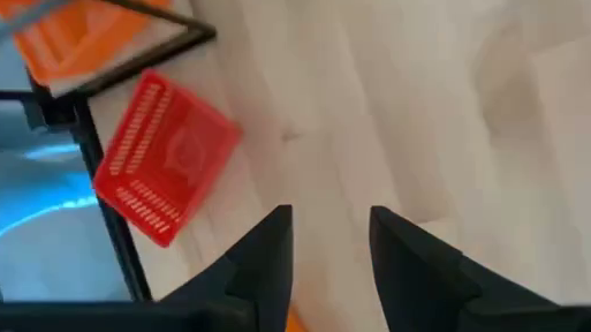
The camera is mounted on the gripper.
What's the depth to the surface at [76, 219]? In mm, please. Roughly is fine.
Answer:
Roughly 1458 millimeters.
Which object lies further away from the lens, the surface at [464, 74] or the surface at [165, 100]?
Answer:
I'd go with the surface at [165, 100].
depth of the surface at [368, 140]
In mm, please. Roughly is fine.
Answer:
Close to 365 millimeters.
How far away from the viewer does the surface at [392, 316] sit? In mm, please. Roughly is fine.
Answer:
Somewhere near 83 millimeters.
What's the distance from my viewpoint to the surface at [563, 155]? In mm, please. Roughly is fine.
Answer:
I'd estimate 315 millimeters.
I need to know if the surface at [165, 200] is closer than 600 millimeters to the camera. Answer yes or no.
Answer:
yes
